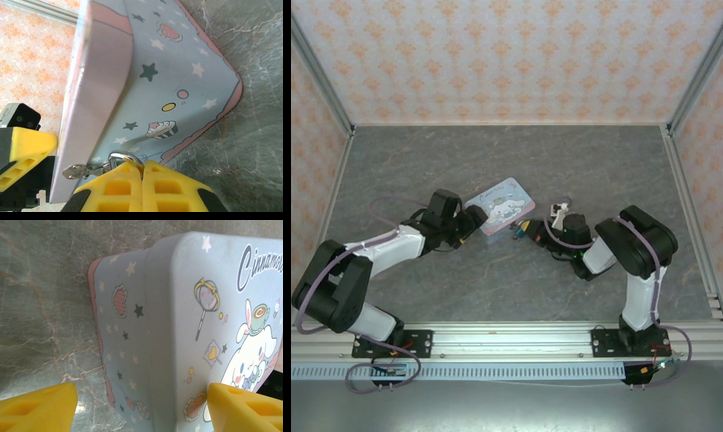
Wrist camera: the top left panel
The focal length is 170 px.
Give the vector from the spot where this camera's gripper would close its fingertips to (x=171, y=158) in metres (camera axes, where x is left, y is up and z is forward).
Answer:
(-0.020, -0.003, 0.029)

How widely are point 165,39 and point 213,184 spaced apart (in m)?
0.077

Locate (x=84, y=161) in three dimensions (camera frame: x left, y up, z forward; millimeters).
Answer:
(33, -32, 98)

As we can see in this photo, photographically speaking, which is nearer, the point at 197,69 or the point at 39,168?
the point at 197,69

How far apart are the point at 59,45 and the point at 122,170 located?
0.740 m

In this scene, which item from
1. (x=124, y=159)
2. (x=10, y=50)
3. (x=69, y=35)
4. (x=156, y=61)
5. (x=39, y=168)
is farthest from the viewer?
(x=69, y=35)

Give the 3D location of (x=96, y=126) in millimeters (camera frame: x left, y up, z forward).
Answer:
(20, -9, 73)

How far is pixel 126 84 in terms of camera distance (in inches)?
2.37

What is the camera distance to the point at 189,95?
0.072 meters

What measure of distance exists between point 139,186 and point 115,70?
44mm

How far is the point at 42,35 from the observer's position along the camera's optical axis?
664mm

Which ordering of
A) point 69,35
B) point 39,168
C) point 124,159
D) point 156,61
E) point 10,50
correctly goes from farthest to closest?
point 69,35, point 10,50, point 39,168, point 124,159, point 156,61

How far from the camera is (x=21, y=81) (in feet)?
2.031

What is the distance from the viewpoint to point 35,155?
6.16 inches

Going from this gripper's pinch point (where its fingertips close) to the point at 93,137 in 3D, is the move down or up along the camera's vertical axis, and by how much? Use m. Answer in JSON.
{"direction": "up", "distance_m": 0.020}

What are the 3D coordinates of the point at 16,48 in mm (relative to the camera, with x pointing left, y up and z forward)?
(461, 206, 623)

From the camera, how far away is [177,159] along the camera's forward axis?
0.119 m

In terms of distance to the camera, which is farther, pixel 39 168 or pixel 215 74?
pixel 39 168

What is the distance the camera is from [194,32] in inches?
3.77

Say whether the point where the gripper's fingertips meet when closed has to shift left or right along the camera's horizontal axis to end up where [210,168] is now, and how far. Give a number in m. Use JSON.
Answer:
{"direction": "right", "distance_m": 0.036}

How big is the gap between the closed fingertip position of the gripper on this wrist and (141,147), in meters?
0.012

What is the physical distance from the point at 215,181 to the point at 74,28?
0.796 metres

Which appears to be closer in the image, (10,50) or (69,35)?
(10,50)

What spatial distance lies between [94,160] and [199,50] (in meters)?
0.083

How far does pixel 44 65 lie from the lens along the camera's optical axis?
2.158 feet

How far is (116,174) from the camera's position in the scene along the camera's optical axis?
75 millimetres

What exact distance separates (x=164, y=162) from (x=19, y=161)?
0.126 m
